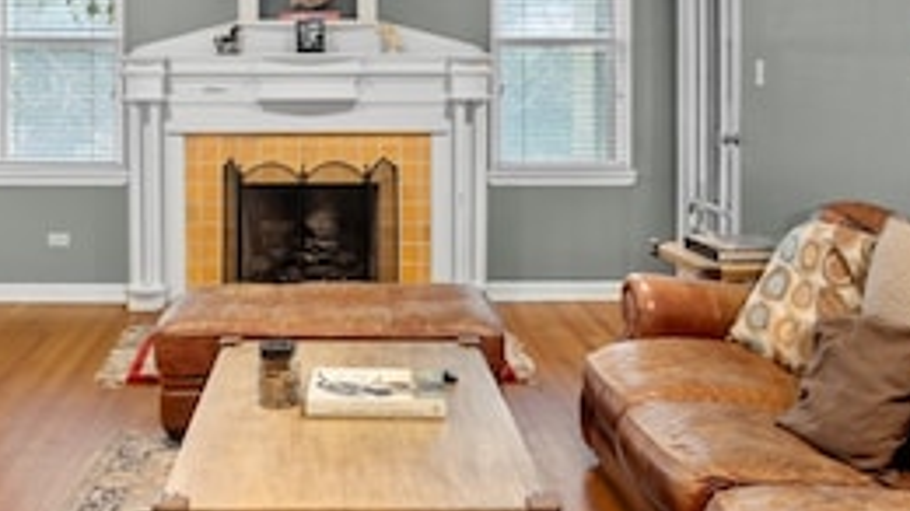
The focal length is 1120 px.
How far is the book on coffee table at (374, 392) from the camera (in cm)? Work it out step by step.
Edge pixels: (302, 390), (446, 393)
True size ≈ 35.8 cm
Apparent size = √((446 − 302)² + (393 − 390)²) = 144 px
Depth = focal length × true size ÷ apparent size = 1120 × 35.8 ÷ 144 = 278.4 cm
